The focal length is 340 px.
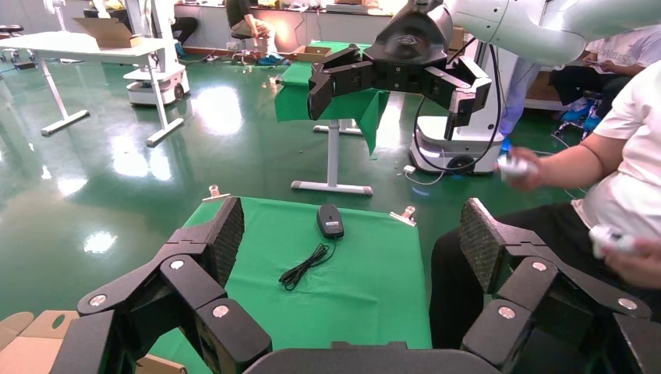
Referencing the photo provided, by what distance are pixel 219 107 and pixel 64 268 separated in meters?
2.116

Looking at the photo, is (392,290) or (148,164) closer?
(392,290)

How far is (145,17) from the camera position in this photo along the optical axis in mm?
2881

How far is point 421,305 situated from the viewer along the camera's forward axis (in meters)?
0.686

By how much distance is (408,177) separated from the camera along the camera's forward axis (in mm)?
2351

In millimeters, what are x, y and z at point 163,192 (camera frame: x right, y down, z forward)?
(-1032, 11, 2077)

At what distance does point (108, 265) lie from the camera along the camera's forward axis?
5.152 ft

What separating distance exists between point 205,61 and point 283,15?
1.256 meters

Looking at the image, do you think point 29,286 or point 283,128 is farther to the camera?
point 283,128

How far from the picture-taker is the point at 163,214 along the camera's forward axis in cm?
190.7

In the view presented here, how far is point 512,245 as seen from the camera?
0.389ft

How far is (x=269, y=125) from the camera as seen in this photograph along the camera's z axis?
9.834 ft

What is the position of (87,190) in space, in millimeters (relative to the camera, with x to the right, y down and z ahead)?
(-1483, -3, 2047)

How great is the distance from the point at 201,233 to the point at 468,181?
96.01 inches

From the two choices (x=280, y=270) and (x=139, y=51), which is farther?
(x=139, y=51)

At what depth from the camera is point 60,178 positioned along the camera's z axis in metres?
2.132

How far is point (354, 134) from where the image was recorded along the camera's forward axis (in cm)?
289.1

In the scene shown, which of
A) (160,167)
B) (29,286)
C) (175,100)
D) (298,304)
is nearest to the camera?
(298,304)

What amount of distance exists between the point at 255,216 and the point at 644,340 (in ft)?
2.809

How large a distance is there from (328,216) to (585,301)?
783 mm

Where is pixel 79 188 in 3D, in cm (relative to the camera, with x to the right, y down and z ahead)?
(-154.7, -1.7, 206.1)

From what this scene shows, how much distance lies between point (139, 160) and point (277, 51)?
298.5 cm

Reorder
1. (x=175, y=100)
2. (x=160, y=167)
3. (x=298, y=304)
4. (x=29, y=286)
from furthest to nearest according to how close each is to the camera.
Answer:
1. (x=175, y=100)
2. (x=160, y=167)
3. (x=29, y=286)
4. (x=298, y=304)
